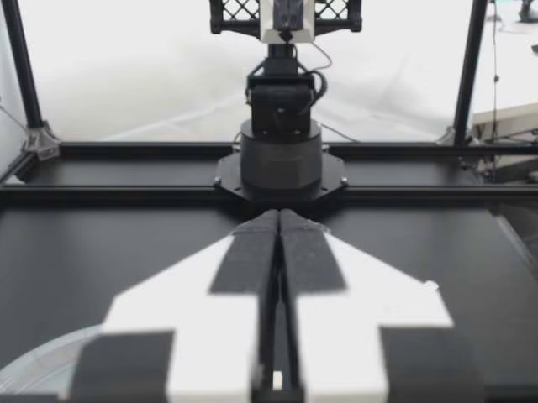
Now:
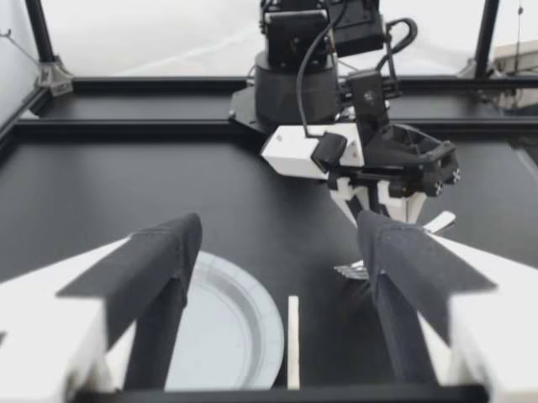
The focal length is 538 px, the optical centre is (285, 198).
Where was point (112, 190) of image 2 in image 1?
[95, 258]
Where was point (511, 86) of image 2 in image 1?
[488, 152]
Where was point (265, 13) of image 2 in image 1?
[250, 84]
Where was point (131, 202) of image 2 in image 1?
[115, 271]
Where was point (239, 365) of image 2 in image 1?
out of view
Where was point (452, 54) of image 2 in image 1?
[432, 121]
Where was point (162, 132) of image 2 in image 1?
[148, 198]
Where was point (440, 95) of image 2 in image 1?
[421, 161]
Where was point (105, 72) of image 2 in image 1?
[93, 136]
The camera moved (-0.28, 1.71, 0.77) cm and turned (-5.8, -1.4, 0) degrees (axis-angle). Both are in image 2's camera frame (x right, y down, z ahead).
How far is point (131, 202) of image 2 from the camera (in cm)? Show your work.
In image 1: (115, 271)
Lens distortion: small
With the camera's turn undone = (115, 271) rotated by (5.8, 1.4, 0) degrees = (131, 216)
Shift in y = 216 - 202 = 14 px
Pixels from centre = 216 - 198 = 18 px
Depth = (focal length * move down - pixels from centre * move ahead) / shift = (538 * 1.71 - 18 * 0.77) / 14 = (919.98 - 13.86) / 14 = 906.12 / 14 = 64.7 cm
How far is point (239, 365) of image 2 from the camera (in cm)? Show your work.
In image 1: out of view, so can't triangulate
Estimated depth ≈ 44.1 cm
